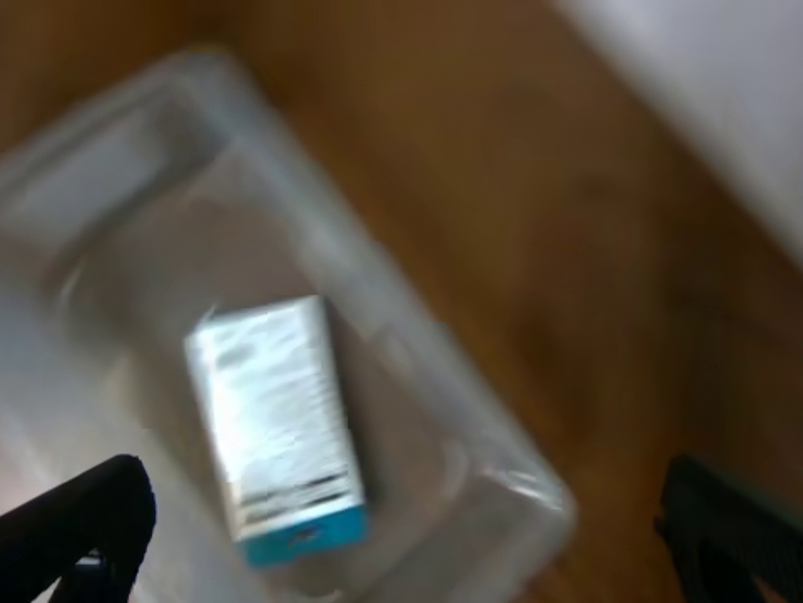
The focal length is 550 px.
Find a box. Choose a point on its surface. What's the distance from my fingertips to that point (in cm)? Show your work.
Where the fingertips would meet: at (395, 498), depth ≈ 9.5 cm
Box: at (276, 426), depth ≈ 33.1 cm
Ahead = object depth − fingertip depth = 33.1 − 9.5 = 23.6 cm
Right of the fingertips ≈ -7.3 cm
Down from the fingertips ≈ 4.3 cm
Straight-line distance = √(ahead² + right² + down²) = √(23.6² + (-7.3)² + 4.3²) = 25.1 cm
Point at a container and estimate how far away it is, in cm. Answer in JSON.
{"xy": [34, 168], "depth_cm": 26.7}
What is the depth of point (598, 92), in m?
0.414
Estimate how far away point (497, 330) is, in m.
0.383
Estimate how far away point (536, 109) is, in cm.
40.6
